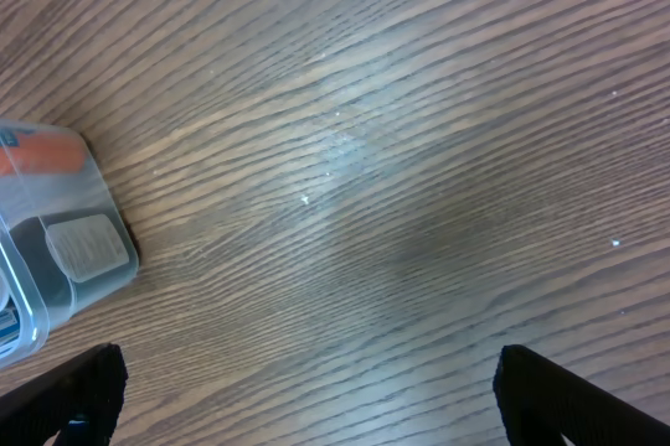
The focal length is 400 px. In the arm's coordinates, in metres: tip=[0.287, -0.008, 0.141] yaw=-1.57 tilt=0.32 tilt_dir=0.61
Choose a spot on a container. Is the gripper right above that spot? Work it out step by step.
Container: pixel (27, 203)
Spot straight below the gripper: (352, 238)
Error right in the image ≈ -0.158 m
Error up in the image ≈ 0.025 m
Image right, in the arm's axes = (cos(yaw), sin(yaw)) = (cos(-1.57), sin(-1.57)) = (0.001, -1.000)
Image up, in the arm's axes = (-sin(yaw), cos(yaw)) = (1.000, 0.001)
Move = error right · image right + error up · image up = -0.158 · (0.001, -1.000) + 0.025 · (1.000, 0.001) = (0.025, 0.158) m
New position = tip + move = (0.287, -0.008) + (0.025, 0.158) = (0.312, 0.150) m
Distance to move = √(0.025² + 0.158²) = 0.160 m
Lined up (within 0.02 m)? 0.160 ≥ 0.02, so no
